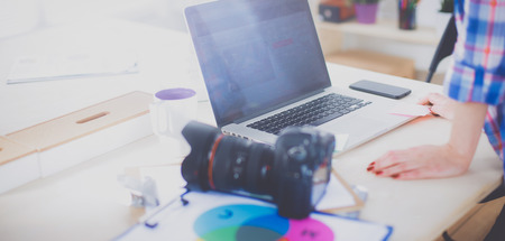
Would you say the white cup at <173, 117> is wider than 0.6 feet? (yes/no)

no

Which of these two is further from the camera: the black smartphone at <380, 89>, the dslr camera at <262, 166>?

the black smartphone

